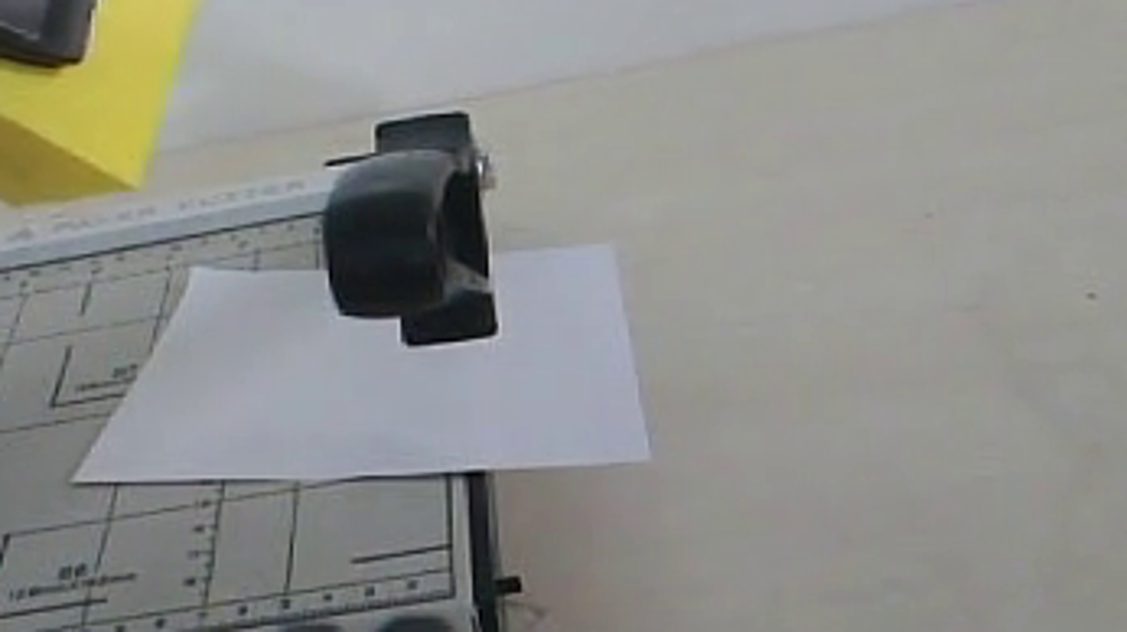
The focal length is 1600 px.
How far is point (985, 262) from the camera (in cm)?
49.8
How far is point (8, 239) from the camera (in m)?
0.570
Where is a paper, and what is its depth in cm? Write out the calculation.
Location: (262, 382)
Endpoints: (135, 383), (630, 353)
Span in the image = sqrt((630 - 135)^2 + (383 - 353)^2) = 496 px
Physical span ≈ 14.5 cm
Depth = focal length * physical span / span in the image = 1600 * 14.5 / 496 = 46.8 cm
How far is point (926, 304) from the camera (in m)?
0.487
